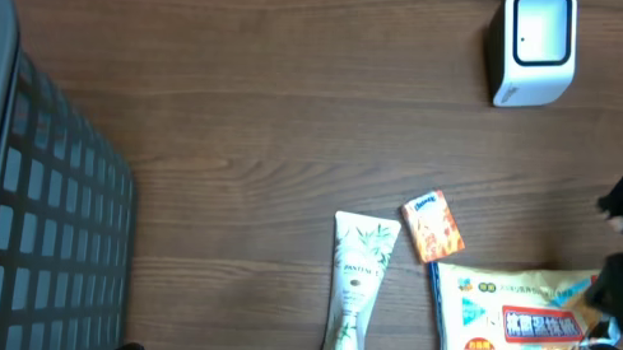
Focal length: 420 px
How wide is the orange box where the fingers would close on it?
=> The true width of the orange box is 2.0 inches.
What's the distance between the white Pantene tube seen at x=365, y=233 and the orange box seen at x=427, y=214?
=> The actual distance between the white Pantene tube seen at x=365, y=233 and the orange box seen at x=427, y=214 is close to 3.0 inches.
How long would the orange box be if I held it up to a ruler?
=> The longest measurement of the orange box is around 2.9 inches.
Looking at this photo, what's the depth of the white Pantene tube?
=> In camera coordinates, the white Pantene tube has a depth of 18.9 inches.
